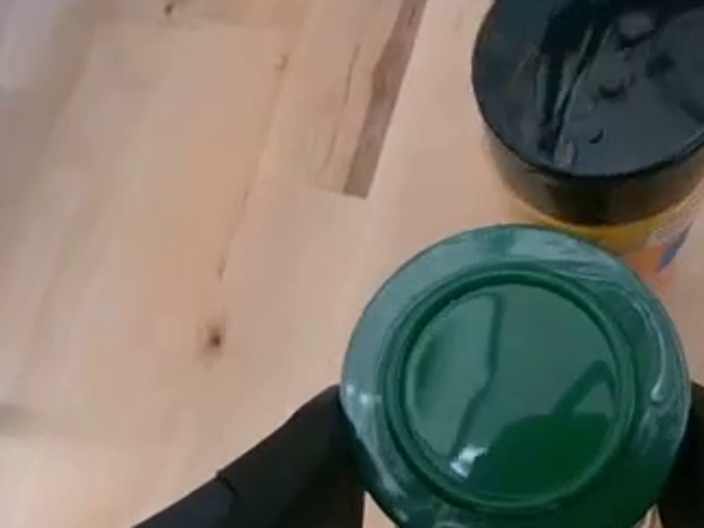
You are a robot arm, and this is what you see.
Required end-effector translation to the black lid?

Right by 1.7 cm, up by 5.3 cm, forward by 2.3 cm

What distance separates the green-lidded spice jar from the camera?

8.8 cm

